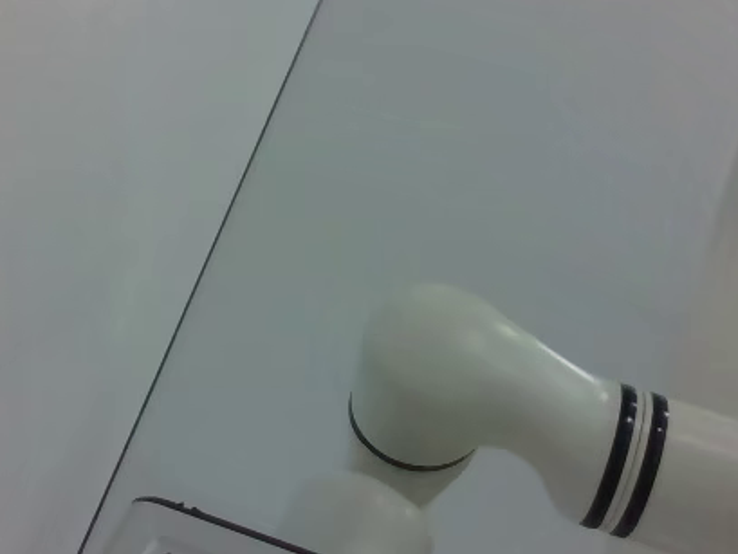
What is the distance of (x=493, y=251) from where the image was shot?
3.179 feet

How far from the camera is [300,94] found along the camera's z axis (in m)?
1.03

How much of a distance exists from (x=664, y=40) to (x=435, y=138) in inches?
8.83

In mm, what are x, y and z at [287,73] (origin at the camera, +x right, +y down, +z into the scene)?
(-77, -193, 1042)

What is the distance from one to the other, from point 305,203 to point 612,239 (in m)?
0.27

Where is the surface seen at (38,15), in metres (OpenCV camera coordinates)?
(-0.202, -0.160, 0.668)

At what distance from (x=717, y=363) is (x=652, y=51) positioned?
0.96 metres

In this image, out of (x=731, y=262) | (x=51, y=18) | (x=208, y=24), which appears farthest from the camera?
(x=731, y=262)

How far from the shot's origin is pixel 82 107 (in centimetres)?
73.5

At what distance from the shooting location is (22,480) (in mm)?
781

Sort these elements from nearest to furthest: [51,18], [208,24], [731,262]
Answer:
[51,18] < [208,24] < [731,262]

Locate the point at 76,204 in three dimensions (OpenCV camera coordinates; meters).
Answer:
(-0.204, -0.051, 0.757)

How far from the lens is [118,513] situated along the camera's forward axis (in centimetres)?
90.8

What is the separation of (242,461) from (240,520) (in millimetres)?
50

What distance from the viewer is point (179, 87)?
85.6 centimetres

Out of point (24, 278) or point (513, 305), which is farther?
point (513, 305)

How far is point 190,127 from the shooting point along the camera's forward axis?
0.89 meters

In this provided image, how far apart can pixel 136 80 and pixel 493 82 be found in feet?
1.21

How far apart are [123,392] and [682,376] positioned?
3.967 ft

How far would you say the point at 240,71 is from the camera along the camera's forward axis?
95.0 centimetres

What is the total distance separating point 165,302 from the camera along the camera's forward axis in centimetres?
92.9

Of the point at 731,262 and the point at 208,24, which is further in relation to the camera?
the point at 731,262

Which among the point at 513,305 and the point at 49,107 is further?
the point at 513,305
